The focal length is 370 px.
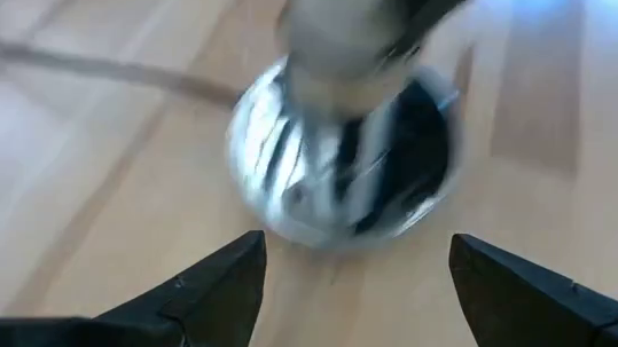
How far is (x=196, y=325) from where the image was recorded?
64 mm

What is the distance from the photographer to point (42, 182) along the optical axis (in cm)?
20.2

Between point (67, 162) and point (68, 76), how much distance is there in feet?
0.224

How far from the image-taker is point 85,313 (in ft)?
0.550

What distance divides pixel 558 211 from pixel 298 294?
0.142 m

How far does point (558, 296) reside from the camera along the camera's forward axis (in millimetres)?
64

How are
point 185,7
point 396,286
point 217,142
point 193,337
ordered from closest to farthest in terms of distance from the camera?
point 193,337
point 396,286
point 217,142
point 185,7

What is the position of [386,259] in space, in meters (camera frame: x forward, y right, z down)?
(0.180, 0.038, 0.042)

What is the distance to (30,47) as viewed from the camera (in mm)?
256

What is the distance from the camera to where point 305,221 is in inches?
6.54

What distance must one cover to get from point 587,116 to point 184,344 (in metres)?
0.250

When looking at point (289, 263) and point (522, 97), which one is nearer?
point (289, 263)

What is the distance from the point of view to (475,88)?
0.230 m

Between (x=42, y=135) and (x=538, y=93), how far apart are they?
29.9cm

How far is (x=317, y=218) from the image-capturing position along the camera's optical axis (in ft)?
0.543

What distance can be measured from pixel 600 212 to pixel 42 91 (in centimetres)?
33.1

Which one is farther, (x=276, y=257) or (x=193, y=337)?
(x=276, y=257)

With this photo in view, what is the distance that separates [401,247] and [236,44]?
0.564 ft

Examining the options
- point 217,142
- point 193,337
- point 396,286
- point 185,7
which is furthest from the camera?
point 185,7

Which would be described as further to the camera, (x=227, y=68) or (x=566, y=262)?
(x=227, y=68)

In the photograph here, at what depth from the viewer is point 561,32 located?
25.1 centimetres

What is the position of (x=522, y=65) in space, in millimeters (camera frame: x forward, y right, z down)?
(238, 137, -69)

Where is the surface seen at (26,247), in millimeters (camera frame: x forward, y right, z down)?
(184, -141, 37)
